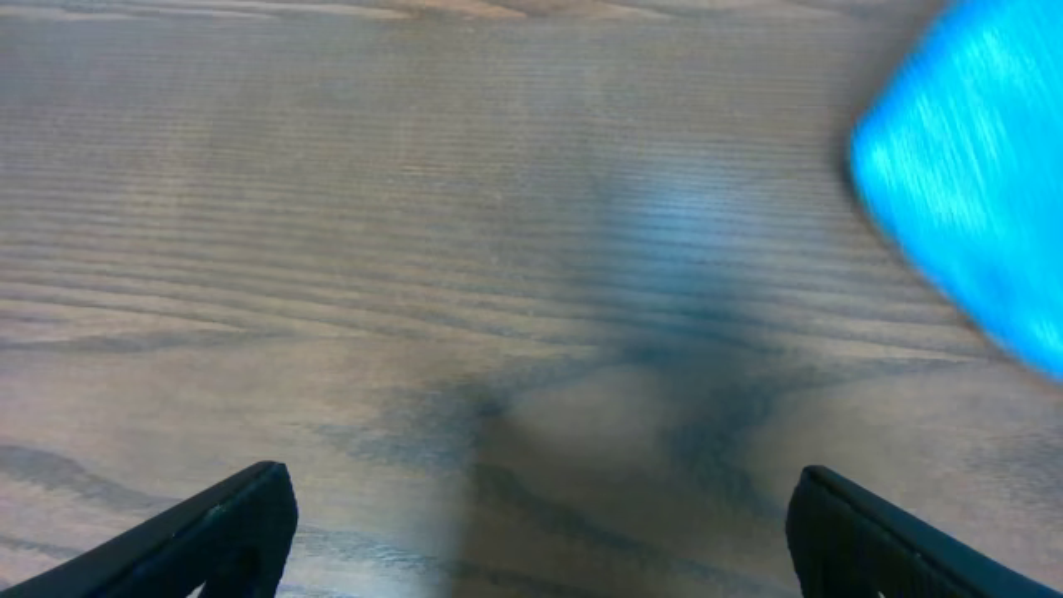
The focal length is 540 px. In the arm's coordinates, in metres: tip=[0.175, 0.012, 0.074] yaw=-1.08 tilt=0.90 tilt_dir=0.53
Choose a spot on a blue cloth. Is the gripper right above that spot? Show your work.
Blue cloth: at (957, 140)
Where the gripper would land: (545, 521)
Error right in the image ≈ 0.145 m
Error up in the image ≈ 0.121 m
Image right, in the arm's axes = (cos(yaw), sin(yaw)) = (cos(-1.08), sin(-1.08)) = (0.471, -0.882)
Image up, in the arm's axes = (-sin(yaw), cos(yaw)) = (0.882, 0.471)
Move = error right * image right + error up * image up = 0.145 * (0.471, -0.882) + 0.121 * (0.882, 0.471) = (0.175, -0.071) m
New position = tip + move = (0.175, 0.012) + (0.175, -0.071) = (0.350, -0.059) m
Distance to move = sqrt(0.175^2 + (-0.071)^2) = 0.189 m
Lined up (within 0.02 m)? 0.189 >= 0.02, so no
